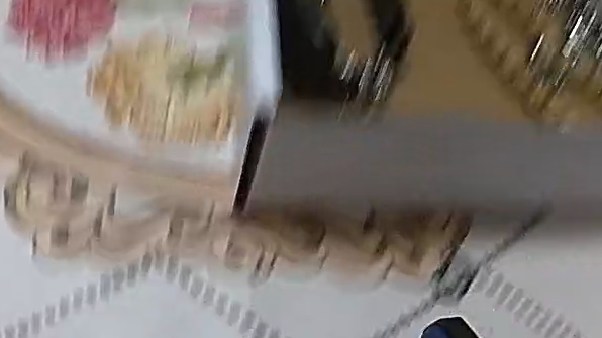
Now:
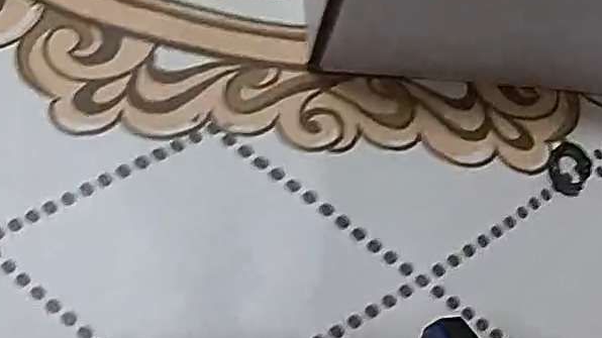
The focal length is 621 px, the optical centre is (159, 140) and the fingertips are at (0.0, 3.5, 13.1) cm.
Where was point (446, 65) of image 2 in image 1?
[351, 200]
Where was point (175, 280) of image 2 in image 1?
out of view
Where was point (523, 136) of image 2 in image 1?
[417, 248]
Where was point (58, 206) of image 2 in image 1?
[41, 317]
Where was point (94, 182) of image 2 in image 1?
[70, 296]
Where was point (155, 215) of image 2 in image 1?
[117, 325]
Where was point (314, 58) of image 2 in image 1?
[239, 201]
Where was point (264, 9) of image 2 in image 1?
[201, 158]
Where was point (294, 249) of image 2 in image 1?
out of view
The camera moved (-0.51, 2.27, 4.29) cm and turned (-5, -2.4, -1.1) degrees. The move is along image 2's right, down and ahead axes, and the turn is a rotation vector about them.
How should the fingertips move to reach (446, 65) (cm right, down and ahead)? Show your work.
Same point in image 1: (351, 200)
Lens distortion: too large to triangulate
Estimated depth ≈ 14.4 cm
Right of the camera ≈ 7.2 cm
Down from the camera ≈ -1.9 cm
Offset = (right, down, depth) - fingertips = (7.2, -1.9, 14.4) - (0.0, 3.5, 13.1) = (7.2, -5.4, 1.3) cm
If I closed now, would that point be between the fingertips? no
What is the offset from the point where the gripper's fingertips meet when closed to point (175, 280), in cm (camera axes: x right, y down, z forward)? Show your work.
Same point in image 1: out of view, so can't triangulate
Estimated depth ≈ 13.8 cm
Right of the camera = (x - centre x) × depth / focal length = (175 - 159) × 13.8 / 621 = 0.4 cm
Down from the camera = (y - centre y) × depth / focal length = (280 - 140) × 13.8 / 621 = 3.1 cm
Offset = (right, down, depth) - fingertips = (0.4, 3.1, 13.8) - (0.0, 3.5, 13.1) = (0.4, -0.4, 0.7) cm
If I closed now, would that point be between the fingertips? maybe
